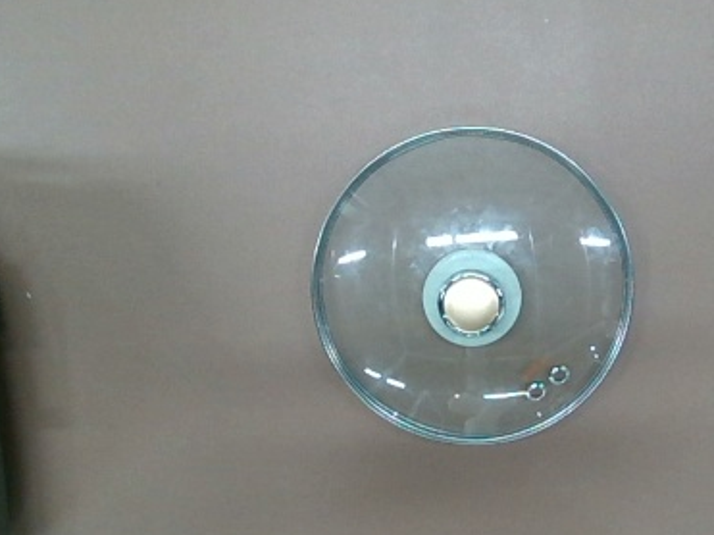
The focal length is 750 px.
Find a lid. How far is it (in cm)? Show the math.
Position in the image: (472, 283)
Endpoints: (312, 284), (632, 284)
Size in the image = 632 - 312 = 320 px
Actual size ≈ 23.9 cm
Depth = focal length × actual size / size in the image = 750 × 23.9 / 320 = 56.0 cm
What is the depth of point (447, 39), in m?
0.530
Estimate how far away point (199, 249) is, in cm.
56.3
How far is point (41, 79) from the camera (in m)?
0.545
